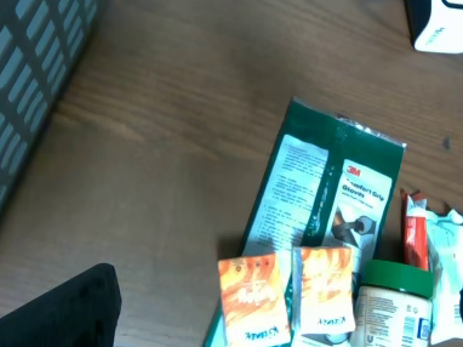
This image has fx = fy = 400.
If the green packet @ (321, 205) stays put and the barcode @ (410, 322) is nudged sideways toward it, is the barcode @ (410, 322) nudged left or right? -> Left
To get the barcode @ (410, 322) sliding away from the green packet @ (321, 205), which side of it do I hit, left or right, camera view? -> Left
